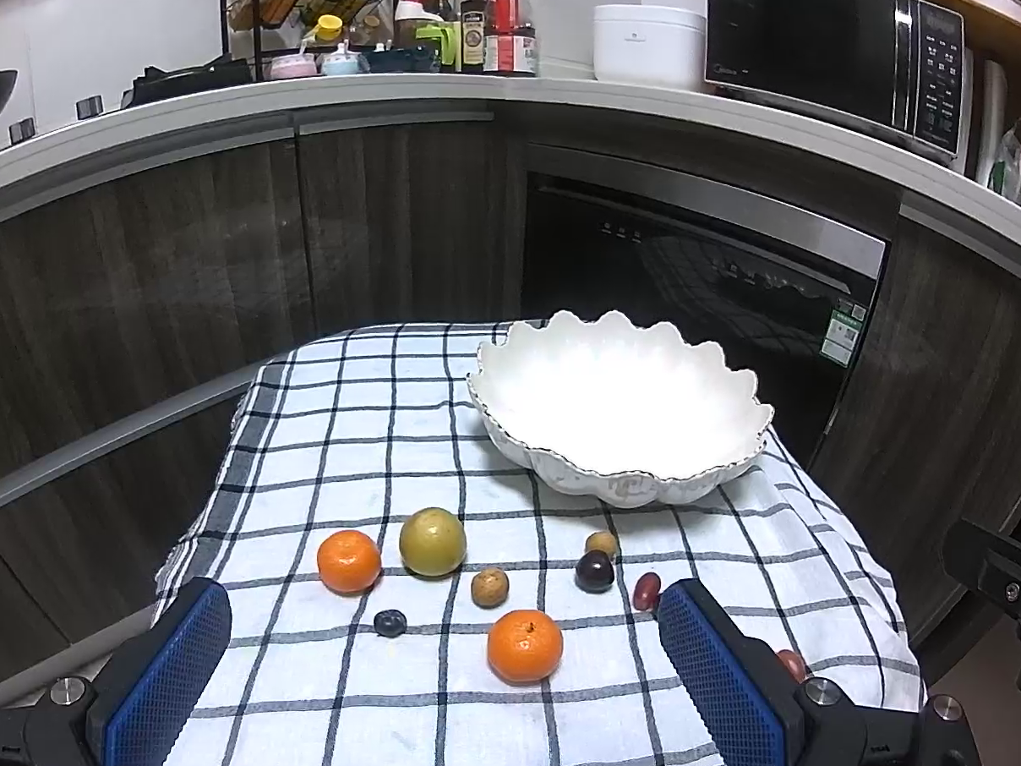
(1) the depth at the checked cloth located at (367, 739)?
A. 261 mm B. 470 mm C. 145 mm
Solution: A
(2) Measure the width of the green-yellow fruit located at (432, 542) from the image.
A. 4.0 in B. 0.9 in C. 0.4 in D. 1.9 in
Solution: D
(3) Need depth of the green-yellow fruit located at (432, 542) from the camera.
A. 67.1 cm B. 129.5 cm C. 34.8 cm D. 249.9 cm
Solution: C
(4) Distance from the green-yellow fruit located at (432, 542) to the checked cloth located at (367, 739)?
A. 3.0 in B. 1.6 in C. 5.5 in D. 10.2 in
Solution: C
